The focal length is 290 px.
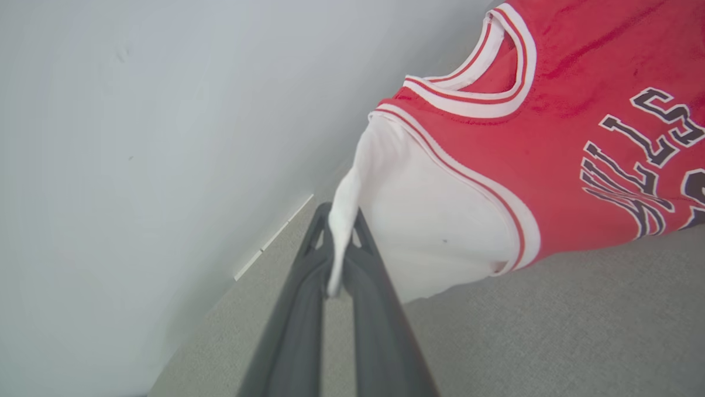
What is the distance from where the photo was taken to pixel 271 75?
45.3 centimetres

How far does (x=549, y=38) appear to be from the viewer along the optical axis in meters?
0.28

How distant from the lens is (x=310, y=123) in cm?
55.3

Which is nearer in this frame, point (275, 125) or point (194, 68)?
point (194, 68)

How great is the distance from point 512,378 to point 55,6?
0.57 m

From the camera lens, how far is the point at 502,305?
27.6cm

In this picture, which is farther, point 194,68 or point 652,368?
point 194,68

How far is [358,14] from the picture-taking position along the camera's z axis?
1.602 ft

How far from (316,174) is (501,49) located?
0.43 meters

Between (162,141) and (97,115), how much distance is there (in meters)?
0.08

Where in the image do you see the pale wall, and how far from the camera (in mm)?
[126, 133], 372 mm

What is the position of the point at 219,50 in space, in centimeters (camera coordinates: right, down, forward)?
(-18.5, -20.7, 38.6)

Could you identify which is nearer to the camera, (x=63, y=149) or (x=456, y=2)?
(x=63, y=149)

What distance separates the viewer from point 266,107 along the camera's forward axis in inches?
18.79

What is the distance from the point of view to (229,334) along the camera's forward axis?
0.38 metres

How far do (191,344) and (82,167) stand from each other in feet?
0.92

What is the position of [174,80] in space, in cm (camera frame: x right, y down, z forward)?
(-24.0, -15.9, 37.3)

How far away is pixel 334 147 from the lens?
629mm
